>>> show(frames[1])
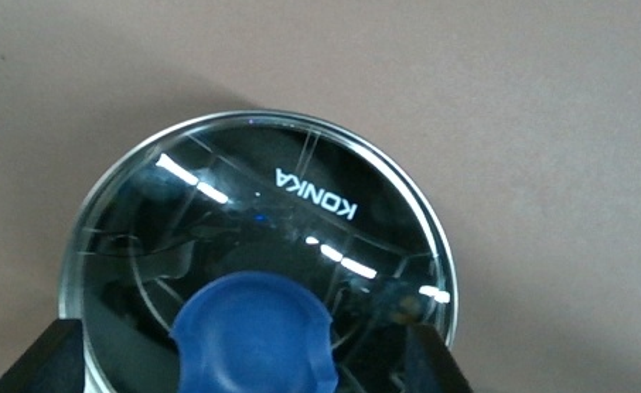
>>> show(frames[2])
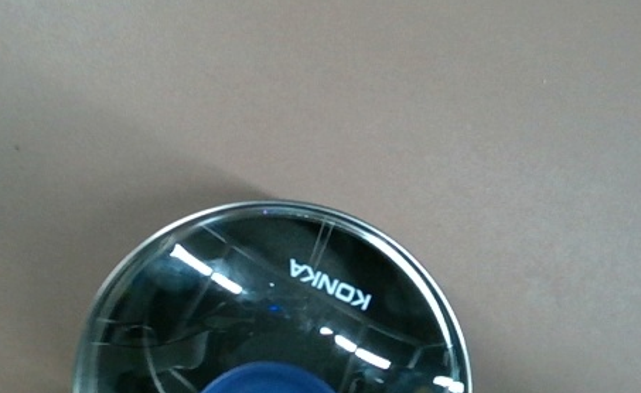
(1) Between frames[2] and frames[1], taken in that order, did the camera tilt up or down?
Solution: down
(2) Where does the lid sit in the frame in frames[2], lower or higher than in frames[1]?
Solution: lower
